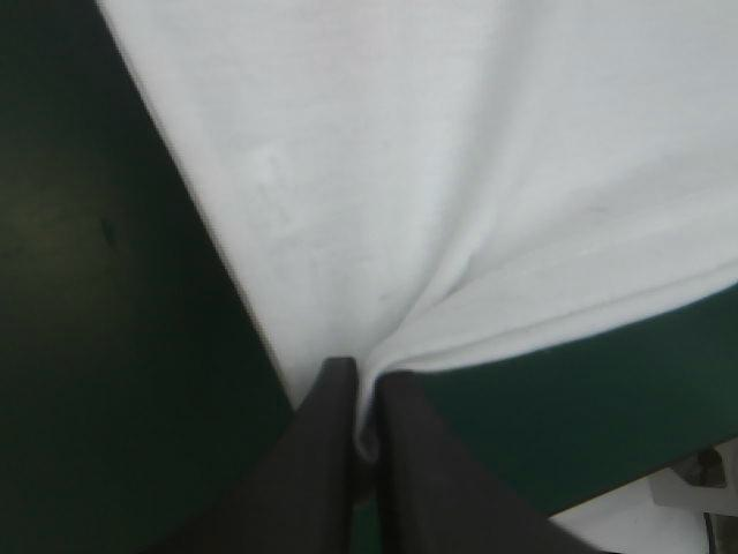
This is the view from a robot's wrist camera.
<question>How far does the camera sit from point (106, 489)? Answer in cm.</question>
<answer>18.8</answer>
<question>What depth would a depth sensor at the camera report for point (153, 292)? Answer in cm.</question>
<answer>17.8</answer>
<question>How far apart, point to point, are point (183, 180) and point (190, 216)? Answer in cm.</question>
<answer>1.1</answer>
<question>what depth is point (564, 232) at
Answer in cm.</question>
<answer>19.4</answer>
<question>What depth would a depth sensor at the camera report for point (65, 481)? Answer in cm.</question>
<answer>18.5</answer>
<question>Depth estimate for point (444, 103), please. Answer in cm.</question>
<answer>17.6</answer>
